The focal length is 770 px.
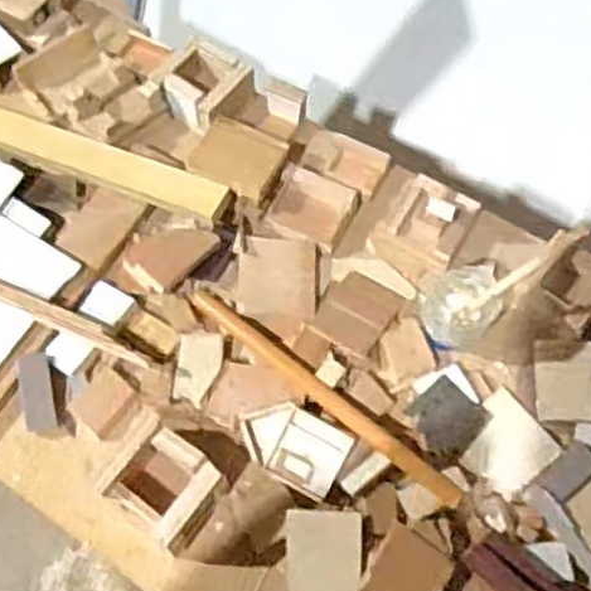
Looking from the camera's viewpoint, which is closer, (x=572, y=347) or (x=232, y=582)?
(x=232, y=582)

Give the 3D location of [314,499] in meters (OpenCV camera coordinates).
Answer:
(0.017, 0.189, 0.713)

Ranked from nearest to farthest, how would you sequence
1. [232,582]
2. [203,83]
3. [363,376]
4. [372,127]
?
[232,582] < [363,376] < [203,83] < [372,127]

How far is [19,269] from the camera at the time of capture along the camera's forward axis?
30.90 inches

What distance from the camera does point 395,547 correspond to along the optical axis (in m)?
0.684

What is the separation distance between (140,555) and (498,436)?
13.95 inches

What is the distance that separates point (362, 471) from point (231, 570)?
15.0cm

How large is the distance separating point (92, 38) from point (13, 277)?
0.322 meters

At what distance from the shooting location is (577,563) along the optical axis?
0.701 meters

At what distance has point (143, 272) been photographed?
0.802m

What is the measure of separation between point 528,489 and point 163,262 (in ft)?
1.391

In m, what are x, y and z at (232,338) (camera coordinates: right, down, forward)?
(-0.064, 0.044, 0.784)

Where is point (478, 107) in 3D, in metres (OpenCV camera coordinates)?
(0.327, -0.337, 1.415)

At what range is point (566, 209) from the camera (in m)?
1.343

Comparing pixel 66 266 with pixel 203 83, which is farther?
pixel 203 83

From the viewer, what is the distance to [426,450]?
2.411ft

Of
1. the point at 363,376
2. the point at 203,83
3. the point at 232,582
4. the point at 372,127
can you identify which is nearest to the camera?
the point at 232,582

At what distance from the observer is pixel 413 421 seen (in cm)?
74.7

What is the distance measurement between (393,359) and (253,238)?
197 millimetres

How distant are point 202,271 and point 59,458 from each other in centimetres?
23.7

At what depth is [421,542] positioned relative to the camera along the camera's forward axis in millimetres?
686

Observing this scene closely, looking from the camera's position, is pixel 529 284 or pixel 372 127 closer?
pixel 529 284

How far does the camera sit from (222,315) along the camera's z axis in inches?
31.25
